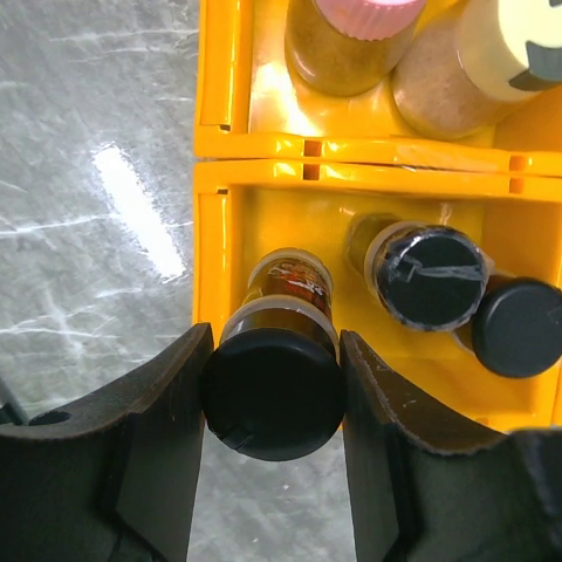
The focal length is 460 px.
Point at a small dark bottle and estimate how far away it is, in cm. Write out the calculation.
Location: (518, 334)
Endpoints: (492, 370), (547, 283)
Apparent size = sqrt((547 - 492)**2 + (370 - 283)**2) = 103 px
Physical size ~ 3.9 cm
Depth = focal length * physical size / apparent size = 460 * 3.9 / 103 = 17.4 cm
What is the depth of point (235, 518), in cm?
30.2
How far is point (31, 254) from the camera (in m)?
0.265
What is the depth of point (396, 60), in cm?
22.2
